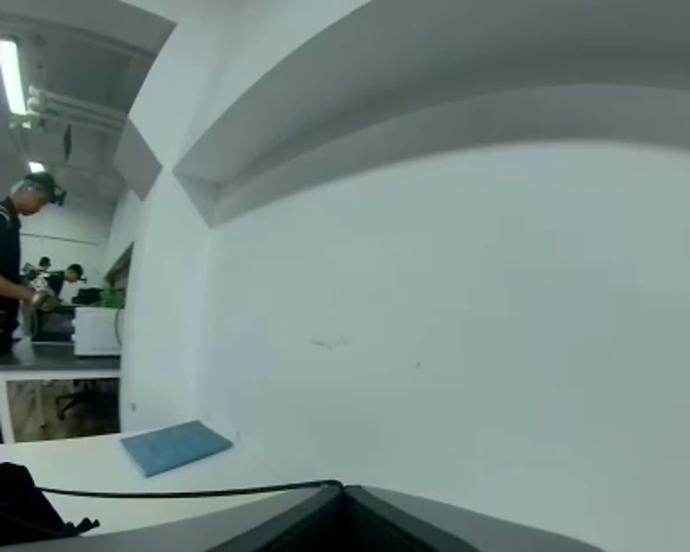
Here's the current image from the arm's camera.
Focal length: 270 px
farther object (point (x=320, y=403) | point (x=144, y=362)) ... Point (x=144, y=362).
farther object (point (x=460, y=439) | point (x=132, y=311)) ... Point (x=132, y=311).
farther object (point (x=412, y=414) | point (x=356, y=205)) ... Point (x=356, y=205).
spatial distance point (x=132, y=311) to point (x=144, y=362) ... 16.1 centimeters.
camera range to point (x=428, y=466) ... 26.4 centimeters.
